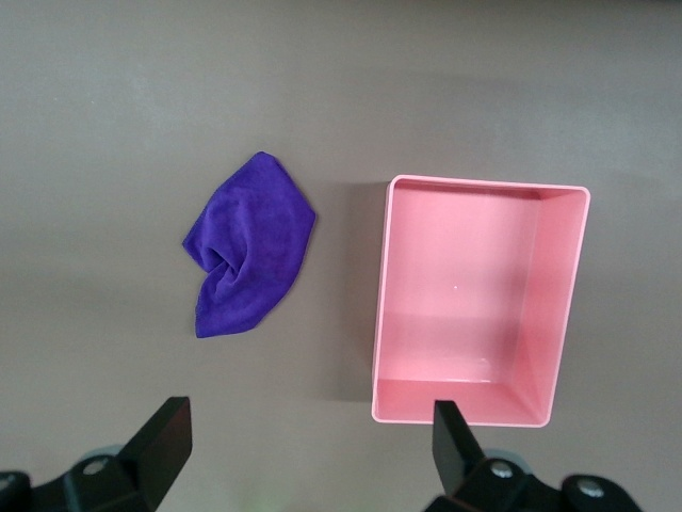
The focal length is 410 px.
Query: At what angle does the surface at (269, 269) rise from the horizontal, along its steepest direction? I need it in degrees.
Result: about 17°
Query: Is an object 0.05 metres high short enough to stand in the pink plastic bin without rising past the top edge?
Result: yes
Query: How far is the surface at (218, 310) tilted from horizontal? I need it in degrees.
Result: about 8°
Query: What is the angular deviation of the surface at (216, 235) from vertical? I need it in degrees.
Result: about 72°
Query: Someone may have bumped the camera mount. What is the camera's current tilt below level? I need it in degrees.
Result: about 78°
